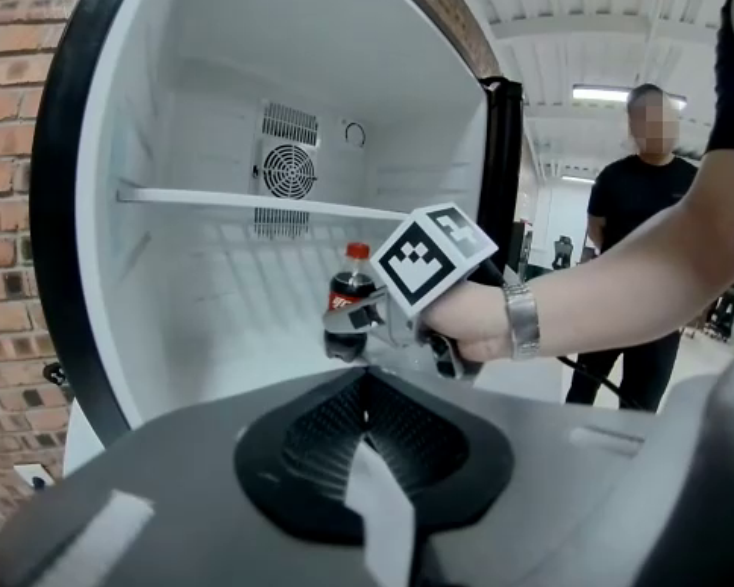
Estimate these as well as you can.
**Question:** Say whether the surface at (194, 152) is located less than 50 cm from the camera that shot this.
**Answer:** Yes

**Question:** The surface at (413, 90) — depth? Answer in a sentence.
**Answer:** The distance from the camera to the surface at (413, 90) comes out to 23.9 cm.

**Question:** Looking at this photo, what's the depth of the surface at (548, 386)? Answer in a sentence.
**Answer:** The surface at (548, 386) is at a depth of 38.1 cm.

**Question:** What is the true 3D distance from the surface at (314, 96) to the surface at (414, 244)? Answer in a sentence.
**Answer:** The segment joining the surface at (314, 96) and the surface at (414, 244) has a length of 28.7 cm.

**Question:** The ribbed fan grille at (290, 169) or the surface at (257, 339), which one's closer? Answer in a sentence.
**Answer:** Of the ribbed fan grille at (290, 169) and the surface at (257, 339), the one nearer the lens is the ribbed fan grille at (290, 169).

